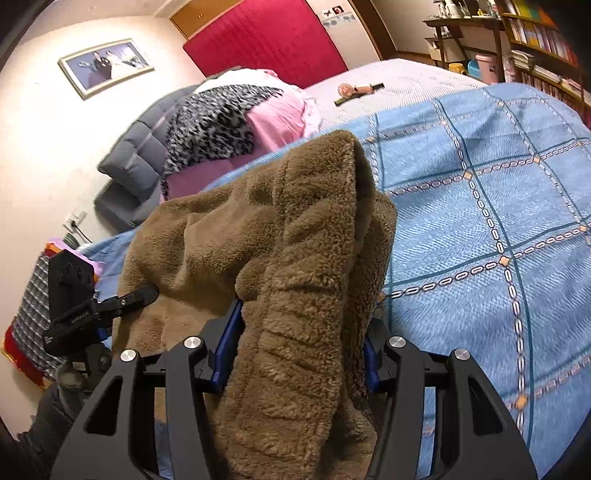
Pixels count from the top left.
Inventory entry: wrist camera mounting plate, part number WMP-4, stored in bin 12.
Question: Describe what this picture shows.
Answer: Two black grippers hold a fluffy brown folded cloth over a bed with a blue checked cover, with a grey cushioned seat, a framed picture and bookshelves in the background.

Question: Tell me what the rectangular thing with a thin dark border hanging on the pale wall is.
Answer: It is a framed picture.

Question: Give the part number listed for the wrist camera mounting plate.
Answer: The part number is WMP-4.

Question: What's the depth of the blue blanket located at (x=480, y=207) in this frame (mm)? No need to be exact. Number only.
Answer: 176

